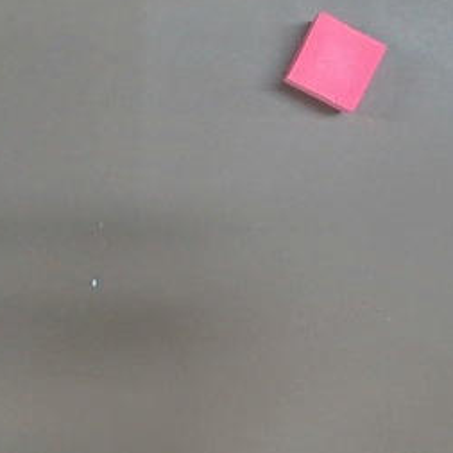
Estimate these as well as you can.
Assess: is the pink block at (337, 59) too wide for a finger spread of 0.13 m? -> No
Say right or left: which way should the pink block at (337, 59) move to be centred horizontally in this photo? -> left
